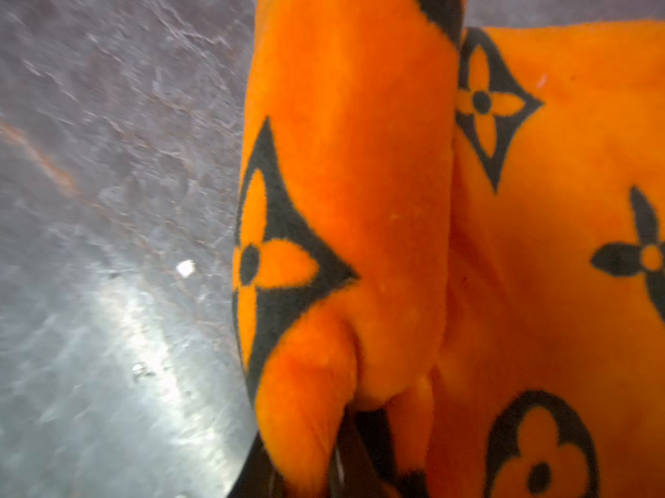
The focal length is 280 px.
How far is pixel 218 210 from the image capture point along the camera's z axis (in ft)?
0.41

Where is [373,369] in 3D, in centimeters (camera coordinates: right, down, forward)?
(1.1, 3.0, 7.7)

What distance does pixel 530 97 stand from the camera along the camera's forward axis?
13.6 cm

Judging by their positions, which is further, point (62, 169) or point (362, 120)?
point (62, 169)

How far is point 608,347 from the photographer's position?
0.12 metres

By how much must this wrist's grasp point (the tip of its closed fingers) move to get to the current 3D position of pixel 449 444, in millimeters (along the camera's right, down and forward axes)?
(52, 18, 14)

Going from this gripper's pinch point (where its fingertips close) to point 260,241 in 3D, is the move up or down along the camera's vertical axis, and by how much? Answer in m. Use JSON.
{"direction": "up", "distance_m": 0.052}

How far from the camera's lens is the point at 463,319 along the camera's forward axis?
0.12 m

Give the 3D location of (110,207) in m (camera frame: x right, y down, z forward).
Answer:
(-0.102, -0.018, 0.118)

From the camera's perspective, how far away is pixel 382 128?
76 mm

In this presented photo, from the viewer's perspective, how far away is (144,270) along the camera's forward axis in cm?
11.8

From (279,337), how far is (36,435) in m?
0.13

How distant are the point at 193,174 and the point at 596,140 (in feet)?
0.60

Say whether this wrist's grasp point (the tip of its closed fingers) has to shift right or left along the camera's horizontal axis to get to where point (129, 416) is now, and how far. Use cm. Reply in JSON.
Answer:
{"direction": "left", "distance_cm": 7.7}

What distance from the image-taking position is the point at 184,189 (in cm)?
12.4

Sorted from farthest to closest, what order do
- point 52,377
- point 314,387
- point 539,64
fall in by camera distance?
point 539,64, point 52,377, point 314,387

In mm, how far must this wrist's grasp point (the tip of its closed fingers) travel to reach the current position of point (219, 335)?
50

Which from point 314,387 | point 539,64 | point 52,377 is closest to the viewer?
point 314,387

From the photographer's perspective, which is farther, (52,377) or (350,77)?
(52,377)

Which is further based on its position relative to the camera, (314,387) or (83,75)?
(83,75)

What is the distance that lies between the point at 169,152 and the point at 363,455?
13.5 cm

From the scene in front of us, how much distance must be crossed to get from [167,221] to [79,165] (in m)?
0.05

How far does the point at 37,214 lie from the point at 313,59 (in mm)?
138

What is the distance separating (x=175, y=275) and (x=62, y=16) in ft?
0.44

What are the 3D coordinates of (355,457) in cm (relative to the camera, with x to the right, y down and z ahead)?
(0.5, 4.6, 6.7)

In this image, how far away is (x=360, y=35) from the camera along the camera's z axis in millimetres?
75

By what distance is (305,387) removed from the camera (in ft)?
0.21
